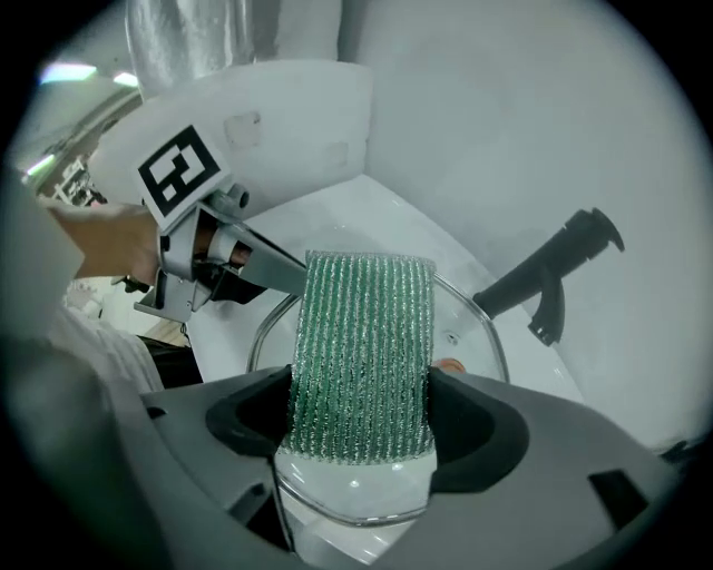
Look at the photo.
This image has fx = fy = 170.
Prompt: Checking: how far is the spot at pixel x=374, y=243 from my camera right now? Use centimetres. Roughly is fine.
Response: 27 centimetres

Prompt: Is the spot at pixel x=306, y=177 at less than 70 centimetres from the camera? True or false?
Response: True

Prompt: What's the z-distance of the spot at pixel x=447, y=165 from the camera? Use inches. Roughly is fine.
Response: 9 inches

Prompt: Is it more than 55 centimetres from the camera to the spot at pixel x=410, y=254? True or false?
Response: False

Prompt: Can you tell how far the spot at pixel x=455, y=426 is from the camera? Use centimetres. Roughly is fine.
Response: 5 centimetres

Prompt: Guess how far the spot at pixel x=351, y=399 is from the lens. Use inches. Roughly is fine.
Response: 3 inches

